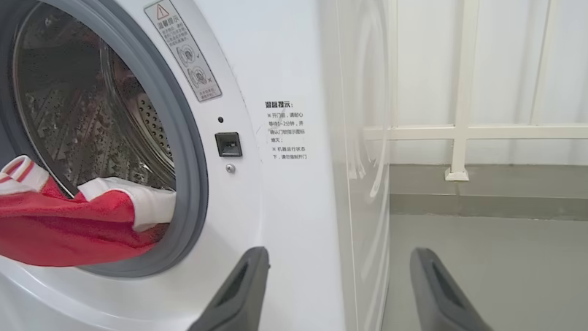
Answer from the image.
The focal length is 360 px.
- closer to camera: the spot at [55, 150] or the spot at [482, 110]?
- the spot at [55, 150]
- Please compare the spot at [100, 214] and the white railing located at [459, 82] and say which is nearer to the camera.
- the spot at [100, 214]
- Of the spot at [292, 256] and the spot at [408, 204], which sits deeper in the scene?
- the spot at [408, 204]
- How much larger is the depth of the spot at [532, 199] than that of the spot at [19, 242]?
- ~0.722 meters
